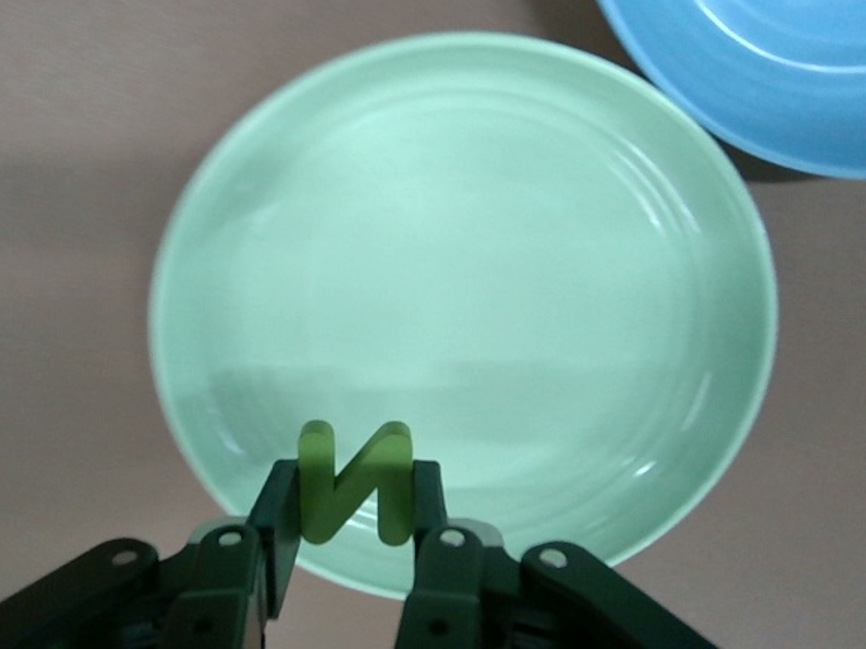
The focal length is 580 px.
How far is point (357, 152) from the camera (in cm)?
18.5
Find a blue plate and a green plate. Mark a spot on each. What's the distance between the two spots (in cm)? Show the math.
Blue plate: at (743, 20), depth ≈ 16.7 cm
Green plate: at (471, 237), depth ≈ 19.5 cm
Offset in the image plane ≈ 9.7 cm
Depth offset = 19.5 − 16.7 = 2.8 cm
Total distance = √(offset in the image plane² + depth offset²) = √(9.7² + 2.8²) = 10.1 cm
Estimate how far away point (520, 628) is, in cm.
10.6
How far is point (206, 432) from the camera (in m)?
0.203
